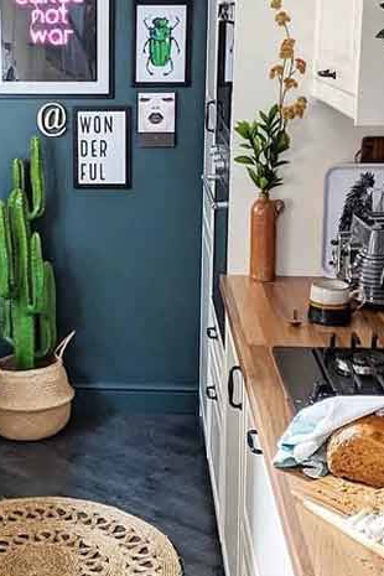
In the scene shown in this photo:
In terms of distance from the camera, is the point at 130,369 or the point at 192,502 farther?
the point at 130,369

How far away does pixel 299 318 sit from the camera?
3.00 meters

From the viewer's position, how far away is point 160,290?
4740mm

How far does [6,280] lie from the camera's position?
4.40 metres

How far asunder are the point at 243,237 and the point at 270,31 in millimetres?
602

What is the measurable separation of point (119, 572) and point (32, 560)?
0.91 feet

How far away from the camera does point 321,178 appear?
3.40m

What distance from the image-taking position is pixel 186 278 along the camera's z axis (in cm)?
473

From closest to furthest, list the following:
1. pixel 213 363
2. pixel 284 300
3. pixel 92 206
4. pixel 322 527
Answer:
pixel 322 527 < pixel 284 300 < pixel 213 363 < pixel 92 206

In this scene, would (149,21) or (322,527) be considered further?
(149,21)

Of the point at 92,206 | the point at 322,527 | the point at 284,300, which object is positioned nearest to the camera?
the point at 322,527

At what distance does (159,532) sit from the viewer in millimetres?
3792

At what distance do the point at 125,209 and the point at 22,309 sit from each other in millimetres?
584

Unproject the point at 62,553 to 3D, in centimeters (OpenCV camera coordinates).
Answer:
(-40, 82, 363)

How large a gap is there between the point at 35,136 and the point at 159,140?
0.49 metres

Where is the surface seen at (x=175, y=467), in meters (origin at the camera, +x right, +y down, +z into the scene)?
(-0.06, 0.66, 4.30)

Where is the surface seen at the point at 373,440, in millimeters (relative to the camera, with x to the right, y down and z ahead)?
(302, 254, 1980)

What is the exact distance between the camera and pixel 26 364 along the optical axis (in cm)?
451

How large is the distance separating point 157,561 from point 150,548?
9cm

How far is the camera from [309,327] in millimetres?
2946

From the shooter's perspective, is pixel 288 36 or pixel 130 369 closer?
pixel 288 36

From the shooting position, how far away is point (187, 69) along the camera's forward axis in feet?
14.8

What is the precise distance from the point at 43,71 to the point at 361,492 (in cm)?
291
